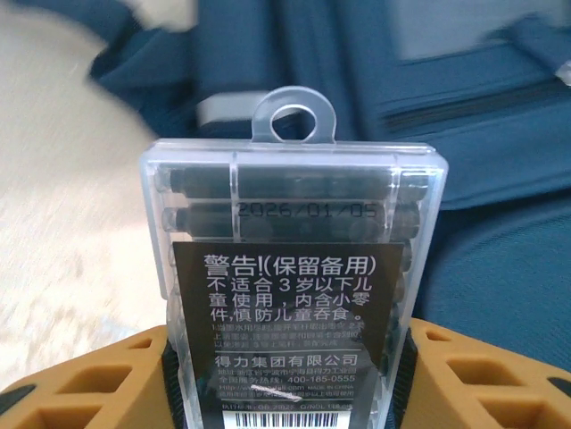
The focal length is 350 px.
Question: Along the viewing direction, how far away is the surface at (424,391)?
1. 40 mm 2. 72 mm 3. 129 mm
Answer: 2. 72 mm

Question: Which is the far one, the surface at (345,79) or the surface at (211,297)?
1. the surface at (345,79) 2. the surface at (211,297)
Answer: 1. the surface at (345,79)

Question: what's the real distance the surface at (211,297) to the surface at (424,391)
1. 85 mm 2. 48 mm
Answer: 2. 48 mm

